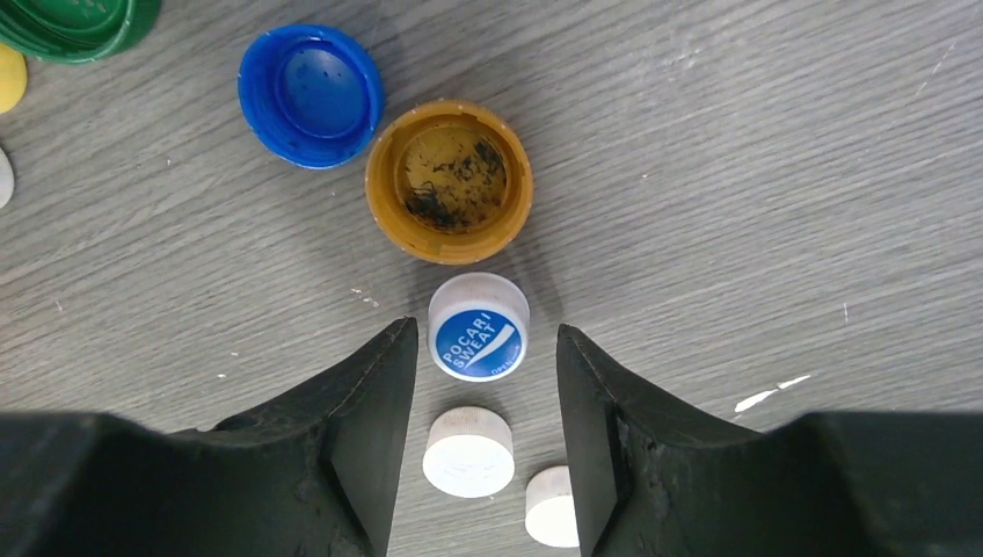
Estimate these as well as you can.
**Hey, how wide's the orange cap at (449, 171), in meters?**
0.040 meters

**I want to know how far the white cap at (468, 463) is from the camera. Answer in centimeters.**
16.9 centimeters

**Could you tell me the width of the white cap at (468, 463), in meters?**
0.029 meters

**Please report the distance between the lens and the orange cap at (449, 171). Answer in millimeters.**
131 millimeters

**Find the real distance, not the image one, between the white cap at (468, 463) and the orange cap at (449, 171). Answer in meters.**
0.098 meters

